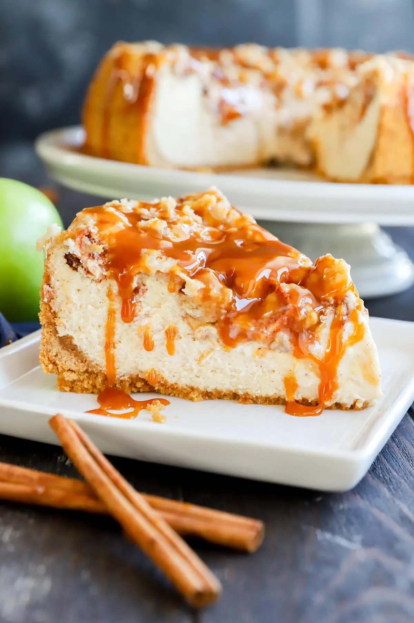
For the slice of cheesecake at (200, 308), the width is 6.5 cm.
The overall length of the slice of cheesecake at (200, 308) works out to 11.0 cm.
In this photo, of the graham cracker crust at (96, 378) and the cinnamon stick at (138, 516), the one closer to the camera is the cinnamon stick.
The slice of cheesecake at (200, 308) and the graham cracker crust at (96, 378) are 4.4 cm apart.
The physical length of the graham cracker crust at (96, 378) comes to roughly 11.0 cm.
